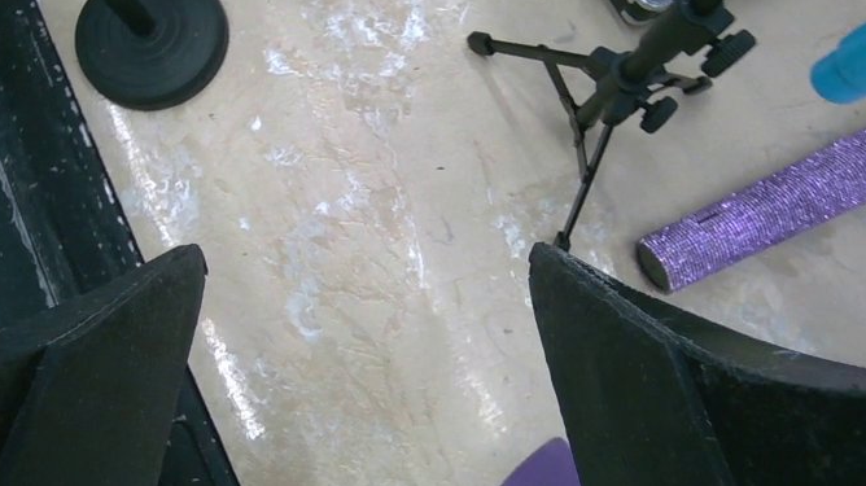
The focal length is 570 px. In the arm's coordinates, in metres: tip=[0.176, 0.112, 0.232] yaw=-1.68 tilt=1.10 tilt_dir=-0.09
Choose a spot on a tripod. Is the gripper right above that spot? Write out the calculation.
Tripod: pixel (628, 74)
Where the gripper would land: (377, 328)
Gap right in the image ~ 0.132 m
Gap up in the image ~ 0.120 m
Image right, in the arm's axes = (cos(yaw), sin(yaw)) = (cos(-1.68), sin(-1.68)) = (-0.109, -0.994)
Image up, in the arm's axes = (-sin(yaw), cos(yaw)) = (0.994, -0.109)
Move = gap right * image right + gap up * image up = 0.132 * (-0.109, -0.994) + 0.120 * (0.994, -0.109) = (0.105, -0.144) m
Goal = tip + move = (0.176, 0.112) + (0.105, -0.144) = (0.281, -0.032) m
Distance to move = sqrt(0.105**2 + (-0.144)**2) = 0.178 m
Lined up (within 0.02 m)? 0.178 >= 0.02, so no
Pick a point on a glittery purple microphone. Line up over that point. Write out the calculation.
Glittery purple microphone: pixel (857, 169)
Where the gripper would land: (377, 328)
Gap right in the image ~ 0.291 m
Gap up in the image ~ 0.088 m
Image right, in the arm's axes = (cos(yaw), sin(yaw)) = (cos(-1.68), sin(-1.68)) = (-0.109, -0.994)
Image up, in the arm's axes = (-sin(yaw), cos(yaw)) = (0.994, -0.109)
Move = gap right * image right + gap up * image up = 0.291 * (-0.109, -0.994) + 0.088 * (0.994, -0.109) = (0.056, -0.299) m
Goal = tip + move = (0.176, 0.112) + (0.056, -0.299) = (0.232, -0.187) m
Distance to move = sqrt(0.056**2 + (-0.299)**2) = 0.304 m
Lined up to begin with (within 0.02 m)? 0.304 >= 0.02, so no
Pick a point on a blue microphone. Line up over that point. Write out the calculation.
Blue microphone: pixel (865, 68)
Where the gripper would land: (377, 328)
Gap right in the image ~ 0.212 m
Gap up in the image ~ 0.099 m
Image right, in the arm's axes = (cos(yaw), sin(yaw)) = (cos(-1.68), sin(-1.68)) = (-0.109, -0.994)
Image up, in the arm's axes = (-sin(yaw), cos(yaw)) = (0.994, -0.109)
Move = gap right * image right + gap up * image up = 0.212 * (-0.109, -0.994) + 0.099 * (0.994, -0.109) = (0.075, -0.222) m
Goal = tip + move = (0.176, 0.112) + (0.075, -0.222) = (0.251, -0.110) m
Distance to move = sqrt(0.075**2 + (-0.222)**2) = 0.234 m
Lined up to begin with (within 0.02 m)? 0.234 >= 0.02, so no
